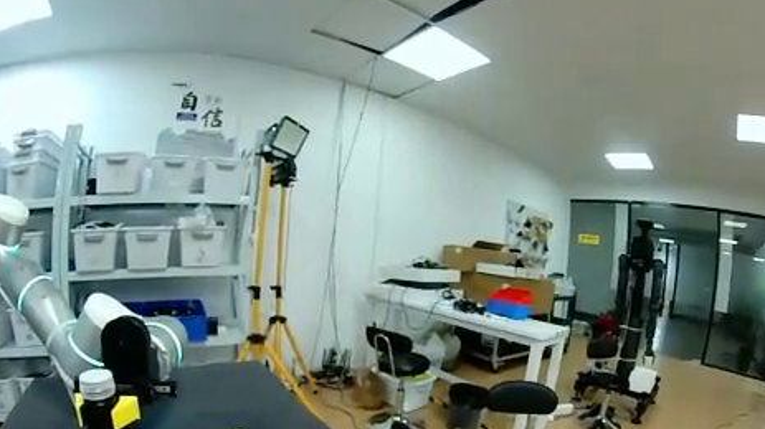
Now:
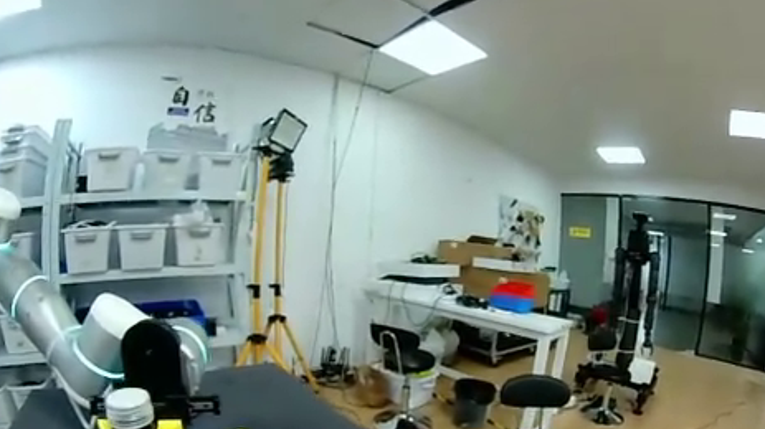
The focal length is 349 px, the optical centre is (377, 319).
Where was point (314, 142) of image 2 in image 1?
[320, 147]
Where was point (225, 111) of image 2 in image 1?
[232, 116]
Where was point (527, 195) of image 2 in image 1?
[536, 201]
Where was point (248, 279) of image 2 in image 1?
[249, 281]
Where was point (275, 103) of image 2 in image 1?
[280, 108]
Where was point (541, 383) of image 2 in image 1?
[527, 390]
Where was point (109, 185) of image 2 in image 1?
[118, 188]
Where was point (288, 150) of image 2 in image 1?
[290, 156]
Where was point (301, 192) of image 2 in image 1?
[305, 196]
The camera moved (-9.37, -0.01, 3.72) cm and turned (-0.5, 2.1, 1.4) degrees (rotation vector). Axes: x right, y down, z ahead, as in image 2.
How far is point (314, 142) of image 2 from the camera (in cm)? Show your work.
In image 1: (320, 147)
Lens distortion: too large to triangulate
Estimated depth: about 243.2 cm
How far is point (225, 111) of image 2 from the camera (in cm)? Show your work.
In image 1: (232, 116)
Lens distortion: too large to triangulate
Estimated depth: about 195.5 cm
